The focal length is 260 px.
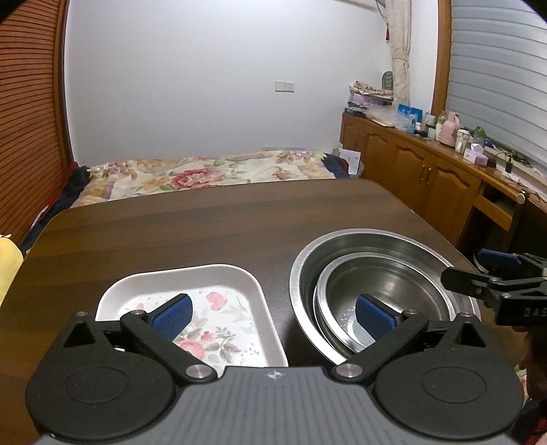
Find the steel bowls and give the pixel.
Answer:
(376, 291)

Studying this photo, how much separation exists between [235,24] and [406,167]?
174.0cm

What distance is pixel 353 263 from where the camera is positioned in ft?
0.769

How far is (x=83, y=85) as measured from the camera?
1.370 metres

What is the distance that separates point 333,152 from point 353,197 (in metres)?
1.902

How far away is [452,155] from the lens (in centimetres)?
114.8

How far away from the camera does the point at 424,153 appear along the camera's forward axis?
132.4 cm

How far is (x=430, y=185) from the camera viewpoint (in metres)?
1.321

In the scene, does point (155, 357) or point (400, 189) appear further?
point (400, 189)

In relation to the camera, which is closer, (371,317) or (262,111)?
(371,317)

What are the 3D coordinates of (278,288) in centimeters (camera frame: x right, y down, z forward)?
(0.0, 5.1, 26.6)

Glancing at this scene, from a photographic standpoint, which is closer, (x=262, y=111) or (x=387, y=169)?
(x=387, y=169)

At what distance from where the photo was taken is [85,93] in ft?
4.661

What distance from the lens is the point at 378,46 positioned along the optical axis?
1.825 meters

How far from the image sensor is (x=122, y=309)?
0.205 m

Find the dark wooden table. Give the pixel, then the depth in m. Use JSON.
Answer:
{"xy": [205, 223], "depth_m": 0.359}

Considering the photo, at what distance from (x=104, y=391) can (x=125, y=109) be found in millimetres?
2298

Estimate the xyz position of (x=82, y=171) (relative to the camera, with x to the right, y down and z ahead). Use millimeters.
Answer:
(-991, -346, 986)

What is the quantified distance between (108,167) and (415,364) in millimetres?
1538

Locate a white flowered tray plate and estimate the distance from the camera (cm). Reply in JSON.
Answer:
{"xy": [228, 319], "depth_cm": 21.4}
